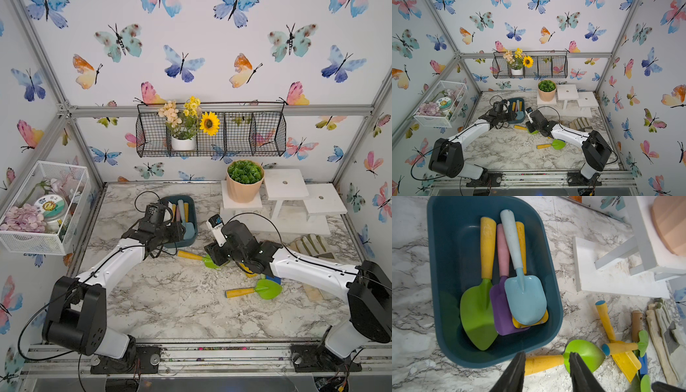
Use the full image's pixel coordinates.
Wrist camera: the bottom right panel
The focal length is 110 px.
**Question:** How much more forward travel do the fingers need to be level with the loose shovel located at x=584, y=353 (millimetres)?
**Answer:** 109 mm

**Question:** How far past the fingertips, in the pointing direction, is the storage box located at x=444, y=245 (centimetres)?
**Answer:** 11.2 cm

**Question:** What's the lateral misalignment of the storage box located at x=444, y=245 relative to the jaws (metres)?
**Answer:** left: 0.150 m

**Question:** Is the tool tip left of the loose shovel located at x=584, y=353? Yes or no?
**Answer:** yes

